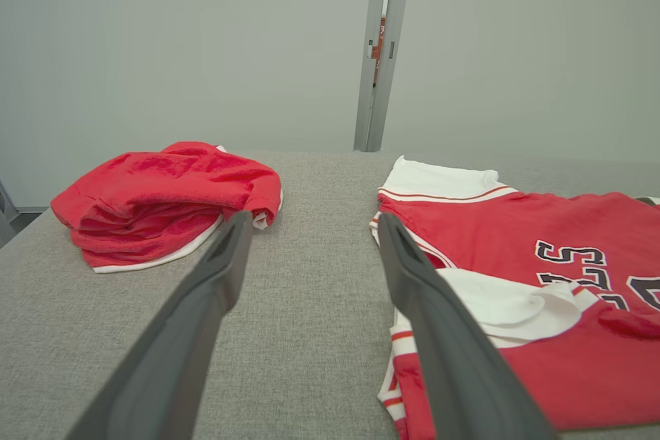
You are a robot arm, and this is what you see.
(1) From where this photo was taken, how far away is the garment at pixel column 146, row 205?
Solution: I'd estimate 25.3 cm.
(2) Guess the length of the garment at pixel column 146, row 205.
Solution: 18.6 cm end to end.
